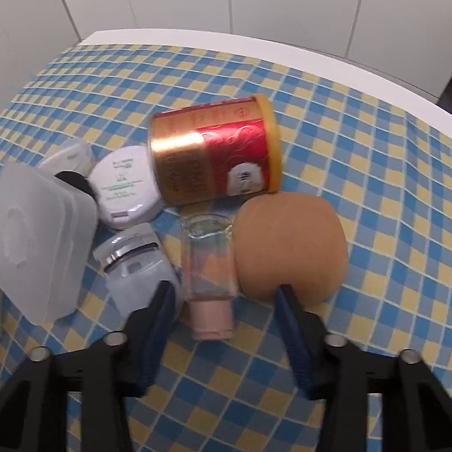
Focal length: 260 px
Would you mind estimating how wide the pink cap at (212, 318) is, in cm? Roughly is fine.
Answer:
Roughly 2 cm
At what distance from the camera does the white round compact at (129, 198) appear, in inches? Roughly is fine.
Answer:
Roughly 6 in
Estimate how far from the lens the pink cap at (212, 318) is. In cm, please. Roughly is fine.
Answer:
Roughly 11 cm
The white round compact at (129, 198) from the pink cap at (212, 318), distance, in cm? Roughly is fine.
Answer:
Roughly 8 cm
